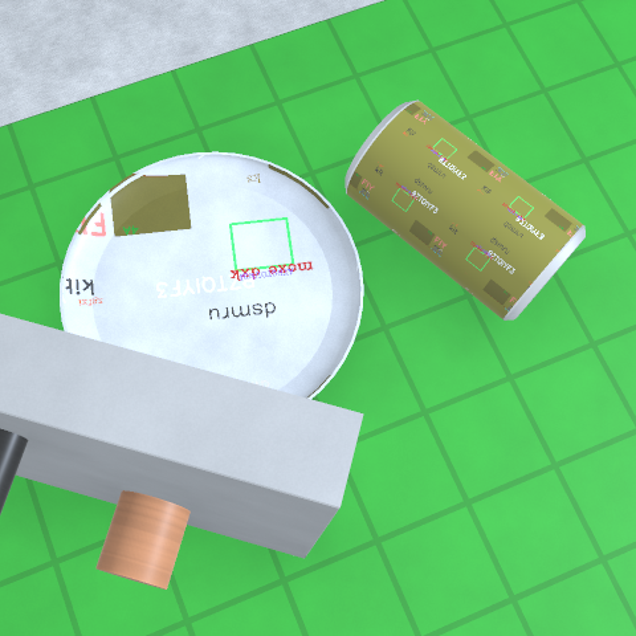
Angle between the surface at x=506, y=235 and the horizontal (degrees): 21
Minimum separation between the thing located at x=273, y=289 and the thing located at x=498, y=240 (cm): 1.1
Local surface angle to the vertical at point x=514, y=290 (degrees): 32
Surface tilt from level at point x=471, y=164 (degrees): 13
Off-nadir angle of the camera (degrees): 20
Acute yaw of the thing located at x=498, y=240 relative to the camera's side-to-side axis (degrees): 41
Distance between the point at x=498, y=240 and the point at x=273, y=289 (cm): 12.9
